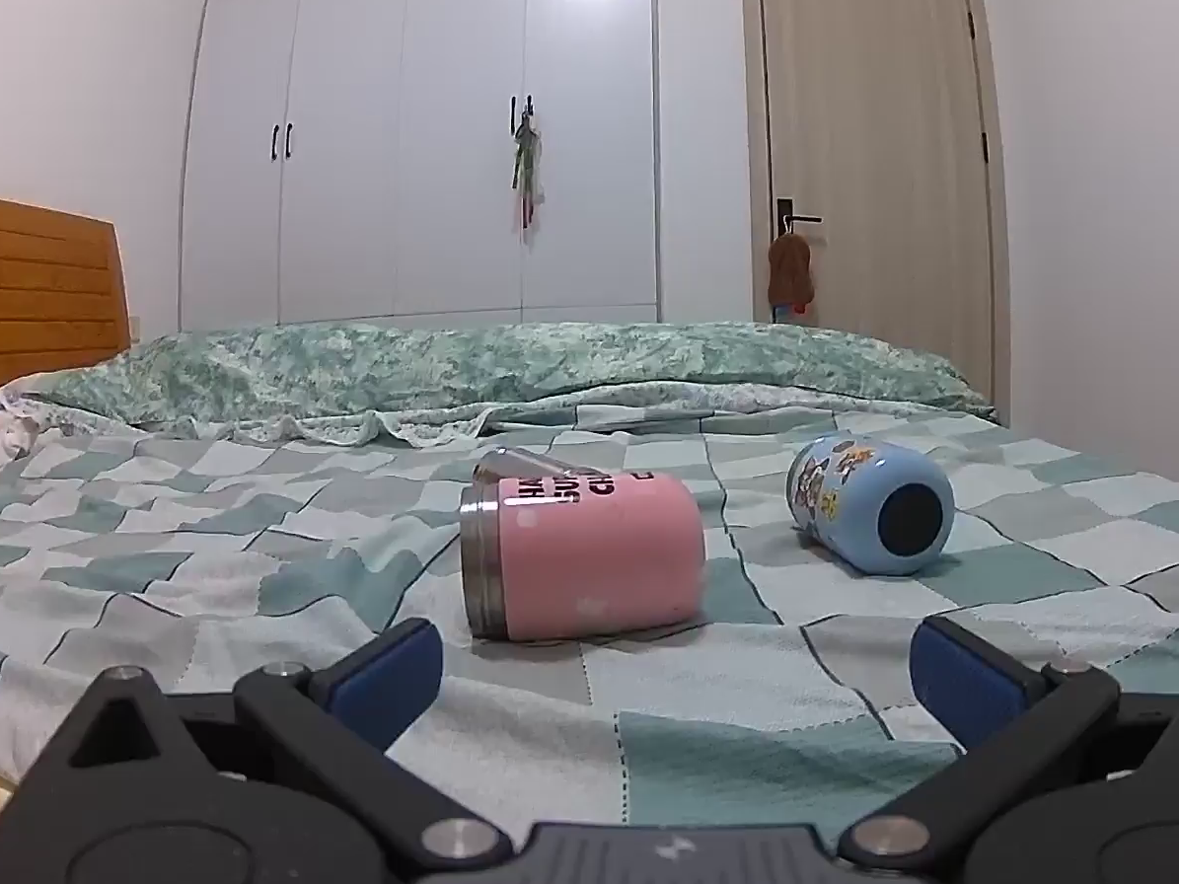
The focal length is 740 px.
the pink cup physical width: 79 mm
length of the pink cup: 114 mm
